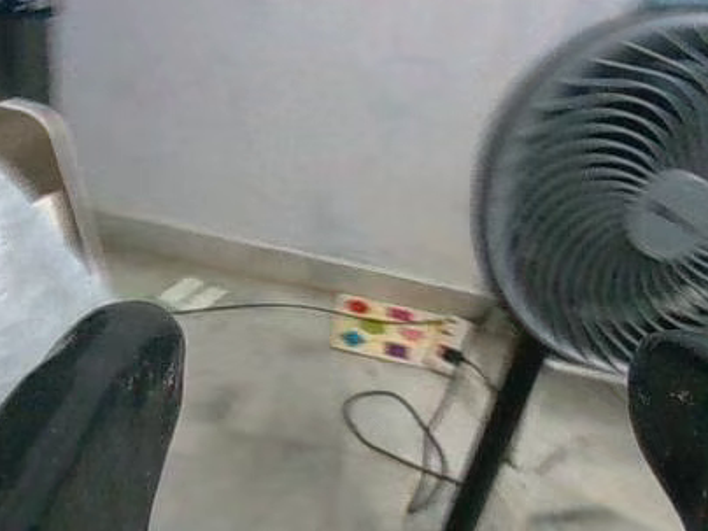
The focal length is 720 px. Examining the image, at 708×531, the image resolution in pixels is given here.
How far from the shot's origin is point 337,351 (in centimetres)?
131.2

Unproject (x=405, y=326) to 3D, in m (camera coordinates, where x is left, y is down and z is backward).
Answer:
(-0.104, 0.124, -1.412)

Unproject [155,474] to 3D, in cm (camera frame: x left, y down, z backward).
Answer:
(2.5, 2.7, -9.0)

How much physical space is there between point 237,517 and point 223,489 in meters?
0.052

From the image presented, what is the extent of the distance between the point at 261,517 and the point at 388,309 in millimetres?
584

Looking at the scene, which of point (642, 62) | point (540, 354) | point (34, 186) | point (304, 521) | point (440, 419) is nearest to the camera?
point (34, 186)

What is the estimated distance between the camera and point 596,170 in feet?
1.557

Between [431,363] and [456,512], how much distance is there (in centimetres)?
58.2

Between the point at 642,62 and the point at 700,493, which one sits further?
the point at 642,62

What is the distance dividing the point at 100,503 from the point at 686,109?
1.555 feet

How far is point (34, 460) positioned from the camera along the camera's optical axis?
6.2 cm

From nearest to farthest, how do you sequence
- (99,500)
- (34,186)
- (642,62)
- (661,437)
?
(99,500) < (661,437) < (34,186) < (642,62)

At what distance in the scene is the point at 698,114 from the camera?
46.0cm

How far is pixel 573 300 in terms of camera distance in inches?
19.92

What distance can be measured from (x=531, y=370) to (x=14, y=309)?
0.511 m

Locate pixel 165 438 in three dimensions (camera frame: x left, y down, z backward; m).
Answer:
(0.025, 0.023, -0.095)

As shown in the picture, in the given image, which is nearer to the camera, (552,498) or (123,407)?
(123,407)

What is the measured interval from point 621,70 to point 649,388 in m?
0.403

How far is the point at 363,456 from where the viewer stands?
3.629 ft

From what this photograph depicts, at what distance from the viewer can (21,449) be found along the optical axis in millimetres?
63

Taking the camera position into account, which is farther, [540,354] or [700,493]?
[540,354]

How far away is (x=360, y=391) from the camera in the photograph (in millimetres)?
1234

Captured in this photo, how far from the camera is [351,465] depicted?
1086mm
